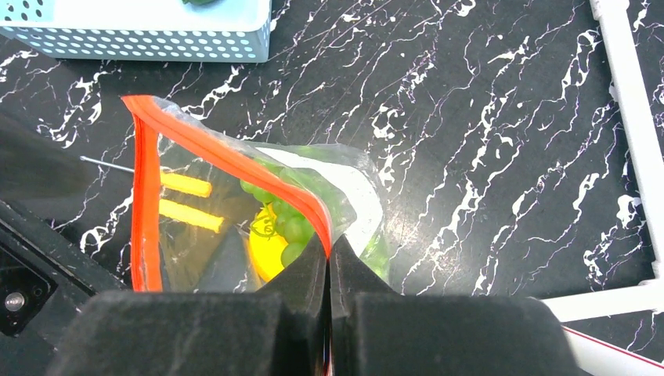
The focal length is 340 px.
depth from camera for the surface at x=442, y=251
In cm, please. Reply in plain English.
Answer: The distance between the lens and the surface at x=442, y=251 is 39 centimetres.
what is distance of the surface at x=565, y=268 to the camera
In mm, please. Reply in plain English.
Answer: The distance between the lens and the surface at x=565, y=268 is 388 millimetres.
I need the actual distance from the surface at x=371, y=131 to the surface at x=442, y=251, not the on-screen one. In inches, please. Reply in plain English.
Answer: The estimated distance from the surface at x=442, y=251 to the surface at x=371, y=131 is 6 inches.
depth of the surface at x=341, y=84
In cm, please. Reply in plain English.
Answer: Looking through the camera, the surface at x=341, y=84 is about 41 centimetres away.
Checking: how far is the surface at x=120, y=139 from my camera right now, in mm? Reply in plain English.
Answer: The range from the camera to the surface at x=120, y=139 is 401 millimetres.
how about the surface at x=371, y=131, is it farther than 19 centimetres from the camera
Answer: Yep
